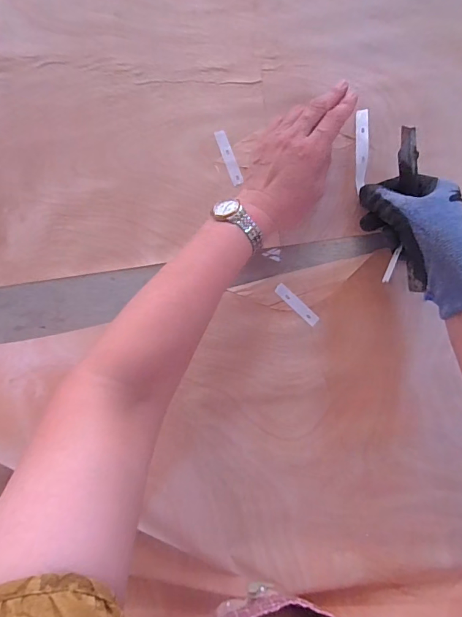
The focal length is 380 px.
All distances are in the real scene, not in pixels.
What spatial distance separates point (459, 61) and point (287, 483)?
1.669ft

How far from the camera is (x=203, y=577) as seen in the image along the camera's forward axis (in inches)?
17.67

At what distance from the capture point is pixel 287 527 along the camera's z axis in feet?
1.453

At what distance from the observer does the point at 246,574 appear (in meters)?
0.440

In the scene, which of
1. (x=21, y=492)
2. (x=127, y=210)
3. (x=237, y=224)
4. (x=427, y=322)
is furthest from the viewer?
(x=127, y=210)

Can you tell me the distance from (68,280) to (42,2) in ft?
1.150

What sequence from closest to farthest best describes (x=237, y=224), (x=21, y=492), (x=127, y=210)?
(x=21, y=492) → (x=237, y=224) → (x=127, y=210)

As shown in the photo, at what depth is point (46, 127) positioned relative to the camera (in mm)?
481

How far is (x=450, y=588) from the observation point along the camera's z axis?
1.359 ft

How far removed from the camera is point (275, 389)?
0.448 meters

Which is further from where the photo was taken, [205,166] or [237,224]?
[205,166]

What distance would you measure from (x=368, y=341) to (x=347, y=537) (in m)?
0.222

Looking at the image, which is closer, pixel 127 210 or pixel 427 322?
pixel 427 322

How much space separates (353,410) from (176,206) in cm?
31.4

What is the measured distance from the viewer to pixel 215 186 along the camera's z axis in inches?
17.81

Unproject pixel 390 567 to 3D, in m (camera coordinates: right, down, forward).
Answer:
(0.178, 0.287, 0.425)

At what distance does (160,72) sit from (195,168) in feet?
0.424

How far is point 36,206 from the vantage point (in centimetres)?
48.2

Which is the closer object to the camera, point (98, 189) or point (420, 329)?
point (420, 329)

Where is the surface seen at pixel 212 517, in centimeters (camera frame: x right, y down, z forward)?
(-2.2, 24.6, 44.8)

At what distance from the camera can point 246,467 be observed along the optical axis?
1.480 feet

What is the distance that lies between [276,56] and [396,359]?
37.6 centimetres

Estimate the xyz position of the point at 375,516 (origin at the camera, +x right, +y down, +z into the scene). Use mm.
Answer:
(164, 235, 431)
